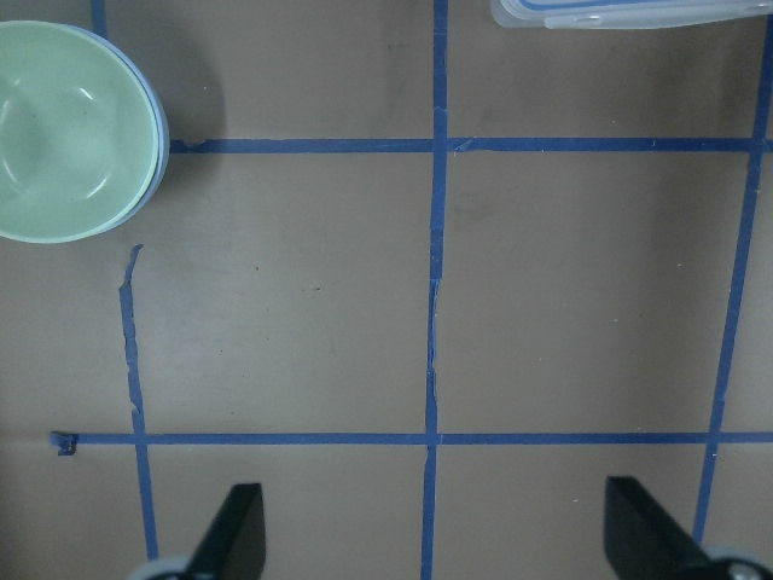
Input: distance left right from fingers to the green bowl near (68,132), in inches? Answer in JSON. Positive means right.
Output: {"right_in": -9.7}
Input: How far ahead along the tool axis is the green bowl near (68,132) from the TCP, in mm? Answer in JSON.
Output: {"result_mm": 263}
